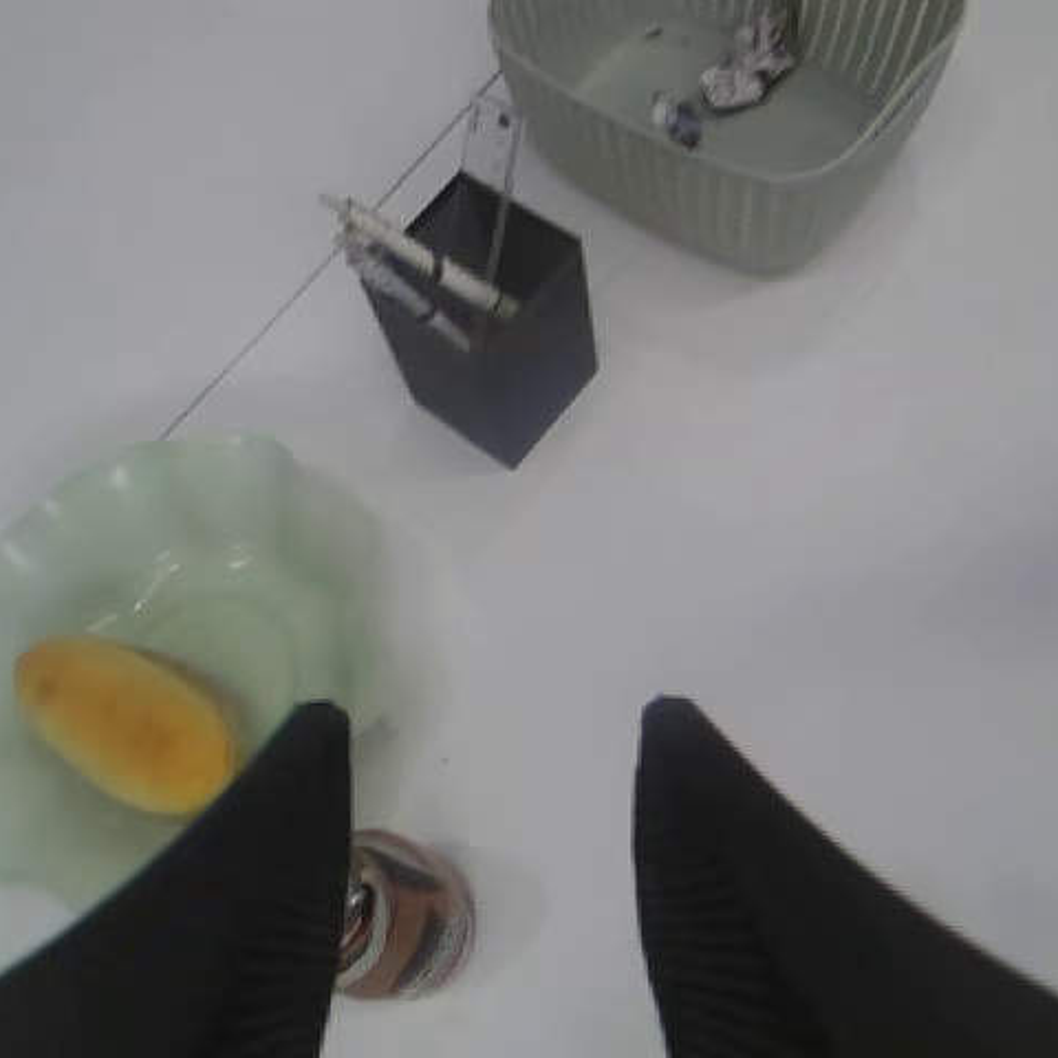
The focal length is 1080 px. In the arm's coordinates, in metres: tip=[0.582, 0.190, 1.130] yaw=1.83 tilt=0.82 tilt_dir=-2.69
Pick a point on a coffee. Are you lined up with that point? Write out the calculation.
Coffee: pixel (406, 937)
Spot straight below the gripper: (655, 939)
Error right in the image ≈ -0.079 m
Error up in the image ≈ -0.004 m
Image right, in the arm's axes = (cos(yaw), sin(yaw)) = (cos(1.83), sin(1.83)) = (-0.256, 0.967)
Image up, in the arm's axes = (-sin(yaw), cos(yaw)) = (-0.967, -0.256)
Move = error right · image right + error up · image up = -0.079 · (-0.256, 0.967) + (-0.004) · (-0.967, -0.256) = (0.024, -0.075) m
New position = tip + move = (0.582, 0.190) + (0.024, -0.075) = (0.606, 0.115) m
Distance to move = √(0.024² + (-0.075)²) = 0.079 m
Lined up (within 0.02 m)? 0.079 ≥ 0.02, so no
